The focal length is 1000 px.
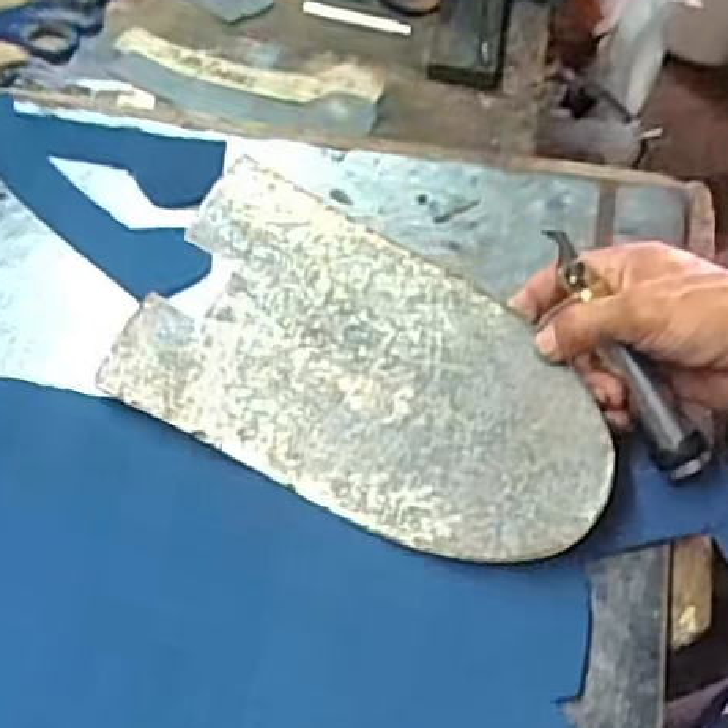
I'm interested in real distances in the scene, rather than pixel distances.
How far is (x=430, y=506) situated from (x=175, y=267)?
22.7cm

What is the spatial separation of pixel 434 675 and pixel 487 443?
0.117 metres

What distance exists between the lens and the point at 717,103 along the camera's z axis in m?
2.255

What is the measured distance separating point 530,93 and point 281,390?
377 mm

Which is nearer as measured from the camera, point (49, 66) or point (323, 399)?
point (323, 399)

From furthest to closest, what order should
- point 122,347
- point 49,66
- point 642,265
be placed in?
point 49,66 > point 122,347 > point 642,265

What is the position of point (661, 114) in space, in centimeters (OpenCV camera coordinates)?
(61.2, -51.6, 213.6)

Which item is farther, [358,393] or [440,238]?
[440,238]

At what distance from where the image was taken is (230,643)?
1.582 ft

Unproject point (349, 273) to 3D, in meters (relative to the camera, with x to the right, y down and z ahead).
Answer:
(-0.008, -0.049, 0.541)

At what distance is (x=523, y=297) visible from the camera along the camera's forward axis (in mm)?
525

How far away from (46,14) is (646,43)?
2.127ft

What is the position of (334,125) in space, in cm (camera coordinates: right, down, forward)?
(-2.2, -17.5, 74.1)

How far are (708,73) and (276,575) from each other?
206.4 cm

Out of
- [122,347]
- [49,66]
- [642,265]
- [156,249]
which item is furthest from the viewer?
[49,66]

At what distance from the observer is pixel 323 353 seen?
0.530m

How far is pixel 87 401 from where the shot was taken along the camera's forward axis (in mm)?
536

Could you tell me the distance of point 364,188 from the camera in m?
0.659

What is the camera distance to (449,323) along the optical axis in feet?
1.727

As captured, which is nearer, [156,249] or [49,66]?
[156,249]

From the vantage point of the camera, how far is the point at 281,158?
0.683 meters

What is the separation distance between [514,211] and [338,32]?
0.263m

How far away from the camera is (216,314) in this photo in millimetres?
540
